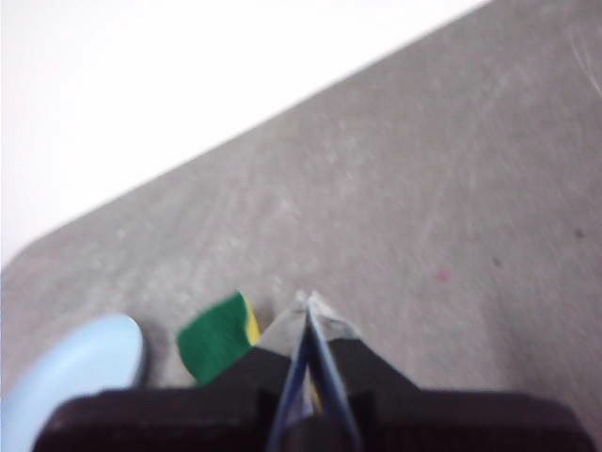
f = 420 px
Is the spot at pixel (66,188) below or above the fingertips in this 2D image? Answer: In the 2D image, the spot at pixel (66,188) is above the fingertips.
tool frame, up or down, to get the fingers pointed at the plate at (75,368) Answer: You'd move down.
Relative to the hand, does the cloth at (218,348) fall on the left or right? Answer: Left, no doubt.
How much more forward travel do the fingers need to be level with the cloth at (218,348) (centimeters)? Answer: Still 15.0 centimeters.
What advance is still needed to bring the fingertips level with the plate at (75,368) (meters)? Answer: About 0.257 meters.
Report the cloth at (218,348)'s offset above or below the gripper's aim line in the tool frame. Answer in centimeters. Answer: Go 13.1 centimeters down.
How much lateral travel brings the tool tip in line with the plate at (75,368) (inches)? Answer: Should be 9.8 inches left.
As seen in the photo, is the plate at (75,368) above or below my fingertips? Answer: The plate at (75,368) appears below the fingertips in the photo.
